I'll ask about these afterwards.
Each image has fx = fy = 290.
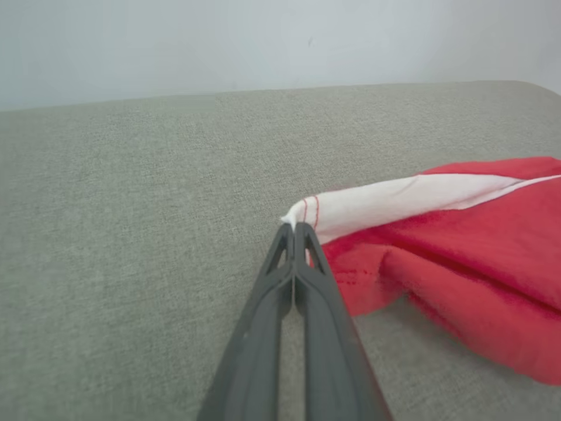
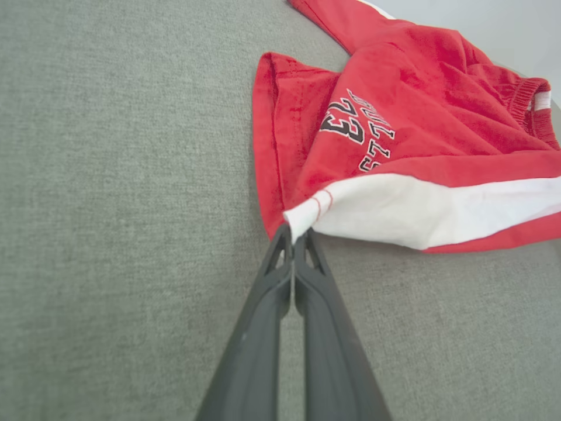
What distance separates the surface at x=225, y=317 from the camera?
0.110 m
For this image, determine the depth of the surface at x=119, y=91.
0.131 m
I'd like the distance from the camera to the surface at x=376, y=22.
0.247 m
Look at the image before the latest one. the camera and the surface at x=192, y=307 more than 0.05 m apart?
Yes
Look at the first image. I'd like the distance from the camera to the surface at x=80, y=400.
0.100 m
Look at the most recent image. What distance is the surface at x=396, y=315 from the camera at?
0.139 m
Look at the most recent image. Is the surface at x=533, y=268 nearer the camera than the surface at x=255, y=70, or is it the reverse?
The surface at x=255, y=70
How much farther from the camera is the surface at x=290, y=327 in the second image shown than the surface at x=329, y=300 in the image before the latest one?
0.049 m
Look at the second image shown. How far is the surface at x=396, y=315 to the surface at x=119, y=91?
0.170 m
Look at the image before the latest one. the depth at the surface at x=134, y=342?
0.113 m
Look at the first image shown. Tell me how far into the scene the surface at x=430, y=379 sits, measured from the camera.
0.118 m
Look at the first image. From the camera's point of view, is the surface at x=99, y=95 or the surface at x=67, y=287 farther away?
The surface at x=99, y=95
